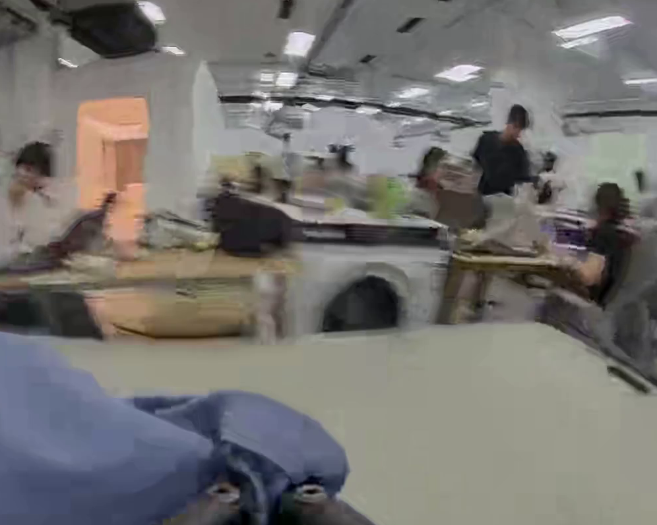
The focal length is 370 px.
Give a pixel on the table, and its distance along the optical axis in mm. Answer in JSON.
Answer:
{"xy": [483, 446], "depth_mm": 588}

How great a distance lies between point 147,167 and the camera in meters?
5.403

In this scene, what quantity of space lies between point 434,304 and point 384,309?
8.97 inches

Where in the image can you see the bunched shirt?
(53, 468)

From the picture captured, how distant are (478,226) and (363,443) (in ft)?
4.109

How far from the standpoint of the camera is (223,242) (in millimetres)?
1144

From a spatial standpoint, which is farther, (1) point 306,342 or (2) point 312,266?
(2) point 312,266

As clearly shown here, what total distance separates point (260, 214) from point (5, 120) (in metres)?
5.630

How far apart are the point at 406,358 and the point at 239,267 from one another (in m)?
0.553

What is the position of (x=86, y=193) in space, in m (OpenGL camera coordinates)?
(-3.844, 1.220, -5.164)

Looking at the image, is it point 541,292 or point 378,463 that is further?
point 541,292

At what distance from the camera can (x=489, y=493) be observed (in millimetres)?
470

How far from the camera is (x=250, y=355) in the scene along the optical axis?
0.907 m

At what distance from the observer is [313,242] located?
1.271m

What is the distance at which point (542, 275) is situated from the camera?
5.015 feet

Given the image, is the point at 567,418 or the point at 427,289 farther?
the point at 427,289

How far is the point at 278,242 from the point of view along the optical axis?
1.222 meters

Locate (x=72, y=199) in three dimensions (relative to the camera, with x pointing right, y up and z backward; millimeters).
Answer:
(-4041, 1140, -5058)

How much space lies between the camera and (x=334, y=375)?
0.836m
